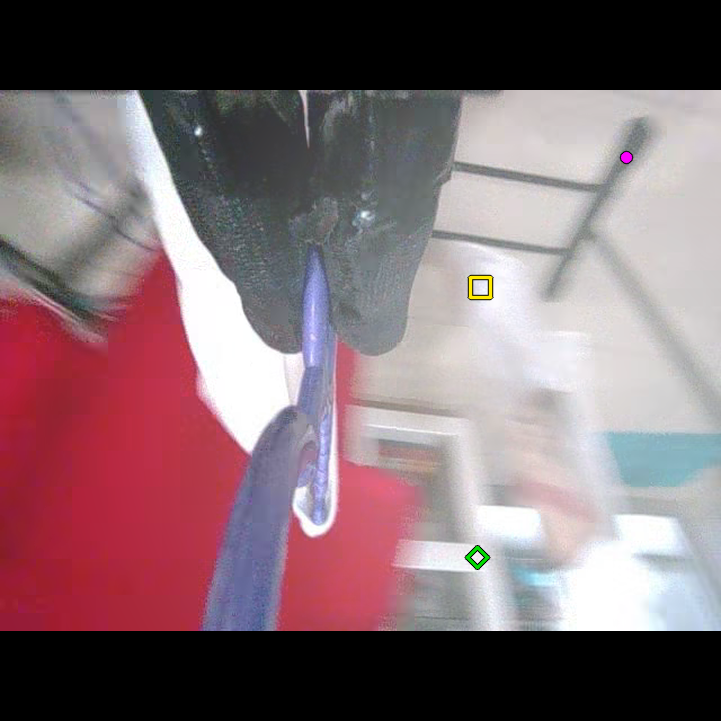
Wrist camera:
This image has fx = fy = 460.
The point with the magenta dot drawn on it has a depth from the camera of 82.0 cm.
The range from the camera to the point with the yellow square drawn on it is 59.7 cm.
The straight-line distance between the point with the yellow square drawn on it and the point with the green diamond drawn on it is 64.8 cm.
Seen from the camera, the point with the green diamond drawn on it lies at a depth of 97.4 cm.
